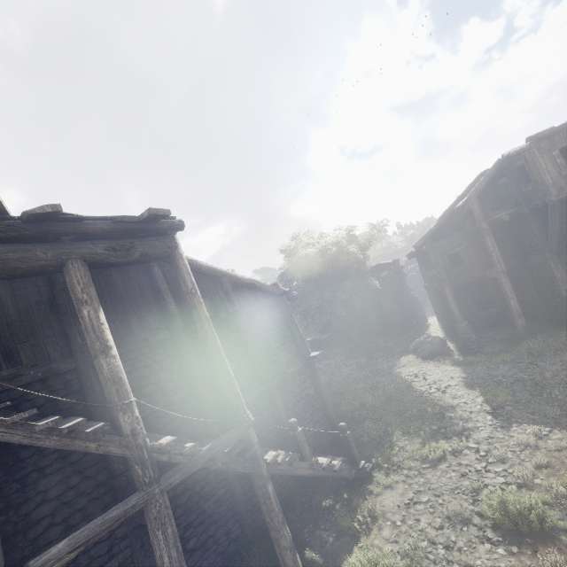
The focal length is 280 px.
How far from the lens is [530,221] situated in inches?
590

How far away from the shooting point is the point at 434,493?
7.73 m

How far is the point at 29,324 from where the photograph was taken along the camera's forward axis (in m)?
6.67

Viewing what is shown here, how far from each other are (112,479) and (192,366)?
125 inches

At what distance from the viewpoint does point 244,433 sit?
689 centimetres

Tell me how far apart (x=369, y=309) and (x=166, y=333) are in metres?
23.8

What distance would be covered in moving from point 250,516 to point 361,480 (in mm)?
3647

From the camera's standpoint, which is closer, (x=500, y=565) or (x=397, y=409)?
(x=500, y=565)

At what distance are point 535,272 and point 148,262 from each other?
796 inches

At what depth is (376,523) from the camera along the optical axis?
7.48m

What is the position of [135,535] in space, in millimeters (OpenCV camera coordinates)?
(-3458, 5873, 6605)

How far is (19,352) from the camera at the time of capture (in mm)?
6418

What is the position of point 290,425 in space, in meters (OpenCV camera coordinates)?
(0.19, 4.04, 8.06)

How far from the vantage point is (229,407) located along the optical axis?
277 inches

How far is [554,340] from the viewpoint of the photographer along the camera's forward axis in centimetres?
1337

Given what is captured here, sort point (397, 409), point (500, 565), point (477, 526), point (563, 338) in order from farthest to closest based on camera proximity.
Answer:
point (563, 338), point (397, 409), point (477, 526), point (500, 565)

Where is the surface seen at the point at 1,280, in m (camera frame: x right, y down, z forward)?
(-6.56, -0.07, 6.59)

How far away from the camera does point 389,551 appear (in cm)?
637

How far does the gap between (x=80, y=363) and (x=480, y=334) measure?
21.0 meters

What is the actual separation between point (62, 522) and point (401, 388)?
41.6ft

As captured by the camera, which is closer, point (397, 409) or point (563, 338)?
point (397, 409)

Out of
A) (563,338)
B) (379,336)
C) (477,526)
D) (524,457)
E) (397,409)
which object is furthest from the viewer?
(379,336)

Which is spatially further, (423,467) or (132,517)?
(423,467)
